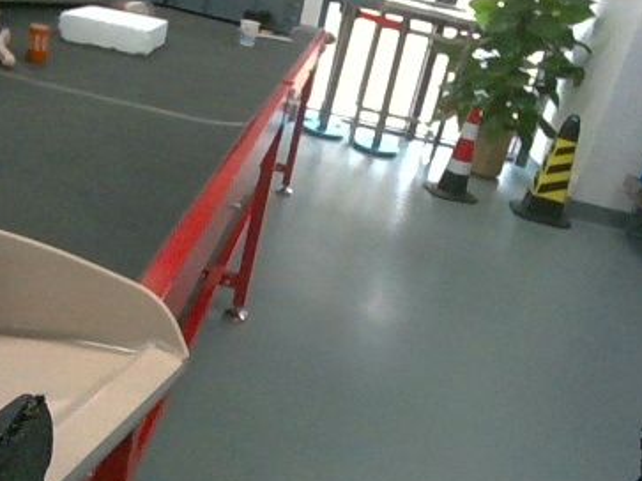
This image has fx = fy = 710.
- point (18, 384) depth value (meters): 0.315
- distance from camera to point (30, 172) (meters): 0.996
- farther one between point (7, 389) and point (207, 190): point (207, 190)
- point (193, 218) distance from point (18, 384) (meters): 0.678
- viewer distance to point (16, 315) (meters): 0.348
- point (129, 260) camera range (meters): 0.837
